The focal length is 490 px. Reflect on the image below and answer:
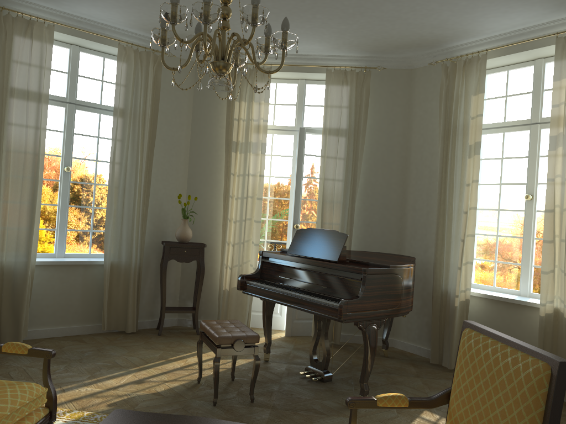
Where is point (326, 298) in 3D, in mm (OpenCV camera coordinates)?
(374, 745, 4223)

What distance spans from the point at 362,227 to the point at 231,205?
1687mm

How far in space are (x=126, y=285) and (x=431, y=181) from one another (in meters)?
3.83

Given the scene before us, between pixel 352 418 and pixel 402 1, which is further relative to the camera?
pixel 402 1

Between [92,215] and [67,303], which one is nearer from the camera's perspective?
[67,303]

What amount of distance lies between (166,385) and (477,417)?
292cm

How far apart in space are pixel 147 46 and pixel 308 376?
4318 mm

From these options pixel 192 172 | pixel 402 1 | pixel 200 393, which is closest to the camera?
pixel 200 393

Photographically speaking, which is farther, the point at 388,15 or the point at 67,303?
the point at 67,303

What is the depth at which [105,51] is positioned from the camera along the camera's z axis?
6.01 metres

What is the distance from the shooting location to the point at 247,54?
2530 millimetres

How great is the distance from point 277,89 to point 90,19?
2.45 m

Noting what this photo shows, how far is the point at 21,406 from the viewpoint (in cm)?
238

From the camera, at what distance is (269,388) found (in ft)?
14.2

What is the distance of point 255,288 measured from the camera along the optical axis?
15.8 ft

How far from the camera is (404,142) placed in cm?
615

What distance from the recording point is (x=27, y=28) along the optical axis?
510 centimetres

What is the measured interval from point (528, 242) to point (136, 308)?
4.49 metres

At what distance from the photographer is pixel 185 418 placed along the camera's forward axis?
2.44 meters

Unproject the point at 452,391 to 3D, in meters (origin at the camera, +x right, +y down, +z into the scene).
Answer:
(0.79, 0.84, 2.29)

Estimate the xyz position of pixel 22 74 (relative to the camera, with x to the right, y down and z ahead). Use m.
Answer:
(-2.71, -1.43, 5.09)

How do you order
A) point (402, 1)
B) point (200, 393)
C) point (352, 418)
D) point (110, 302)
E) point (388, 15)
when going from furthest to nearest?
1. point (110, 302)
2. point (388, 15)
3. point (402, 1)
4. point (200, 393)
5. point (352, 418)

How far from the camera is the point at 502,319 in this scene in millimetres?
5062
